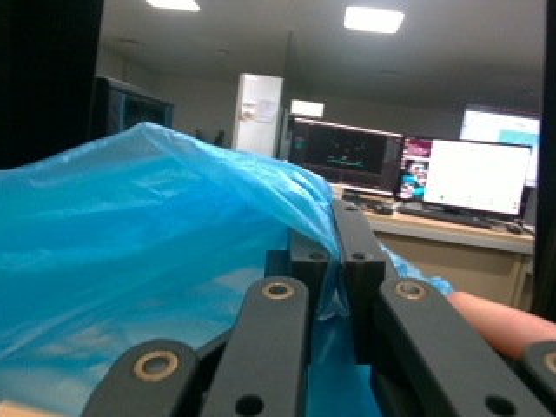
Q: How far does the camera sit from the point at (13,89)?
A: 138 centimeters
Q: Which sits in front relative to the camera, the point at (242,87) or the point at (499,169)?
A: The point at (499,169)
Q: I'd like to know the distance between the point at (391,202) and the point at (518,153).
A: 66 centimeters
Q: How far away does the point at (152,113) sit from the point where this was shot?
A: 182 centimeters
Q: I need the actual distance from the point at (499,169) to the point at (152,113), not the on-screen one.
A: 175 centimeters
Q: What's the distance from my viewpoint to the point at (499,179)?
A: 188 centimeters
